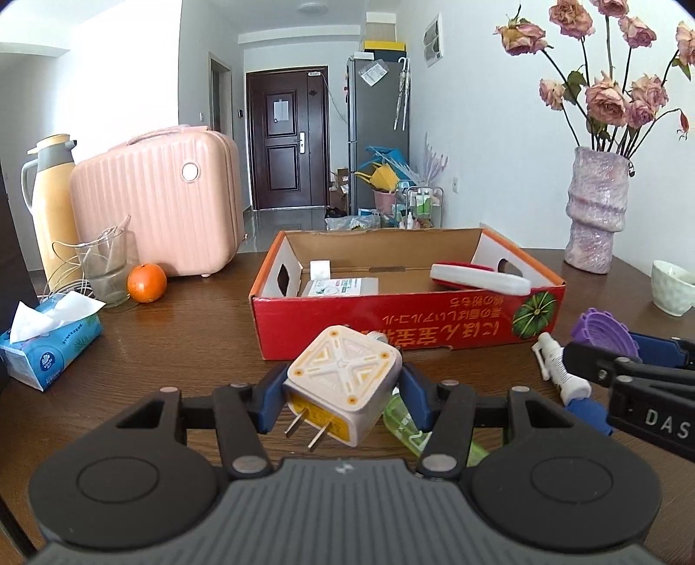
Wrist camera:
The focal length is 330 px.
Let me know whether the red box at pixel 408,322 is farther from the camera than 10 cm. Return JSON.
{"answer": true}
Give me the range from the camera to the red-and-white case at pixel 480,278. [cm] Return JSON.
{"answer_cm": 29.6}
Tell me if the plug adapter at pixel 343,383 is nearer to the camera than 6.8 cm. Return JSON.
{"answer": false}
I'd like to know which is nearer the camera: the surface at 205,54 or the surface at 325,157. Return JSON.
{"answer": "surface at 205,54"}
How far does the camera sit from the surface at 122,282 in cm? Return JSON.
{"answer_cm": 42.4}
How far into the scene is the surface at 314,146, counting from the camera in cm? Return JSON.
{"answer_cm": 437.3}
